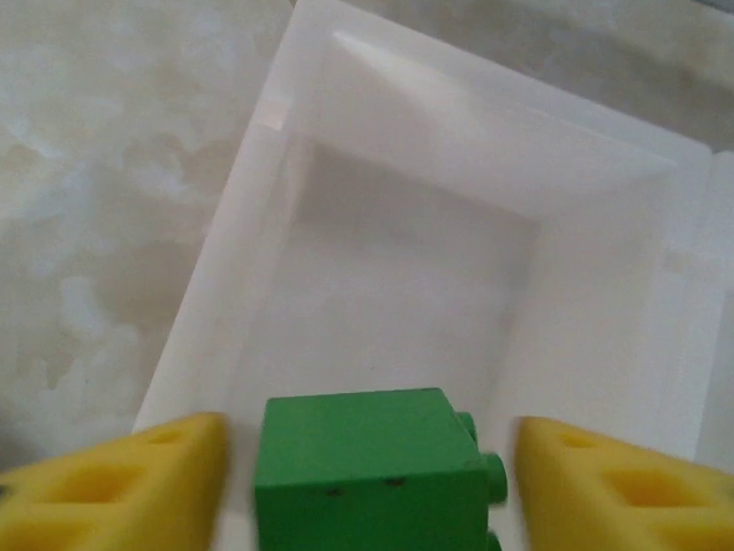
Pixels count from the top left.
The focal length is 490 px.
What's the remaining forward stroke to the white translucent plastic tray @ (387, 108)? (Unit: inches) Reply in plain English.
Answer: The gripper's remaining advance to be level with the white translucent plastic tray @ (387, 108) is 3.4 inches.
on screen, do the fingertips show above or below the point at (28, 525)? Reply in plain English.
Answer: The fingertips appear above the point at (28, 525) in the picture.
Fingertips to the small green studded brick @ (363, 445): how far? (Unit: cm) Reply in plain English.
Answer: Distance from the claw tips to the small green studded brick @ (363, 445) is estimated at 1.0 centimeters.
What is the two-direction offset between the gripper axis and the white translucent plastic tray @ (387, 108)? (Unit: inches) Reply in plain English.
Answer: Aligning the claw with the white translucent plastic tray @ (387, 108) in the tool frame takes 0.2 inches right and 1.9 inches up.
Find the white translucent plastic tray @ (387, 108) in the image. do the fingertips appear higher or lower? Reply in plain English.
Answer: In the image, the fingertips appear lower than the white translucent plastic tray @ (387, 108).
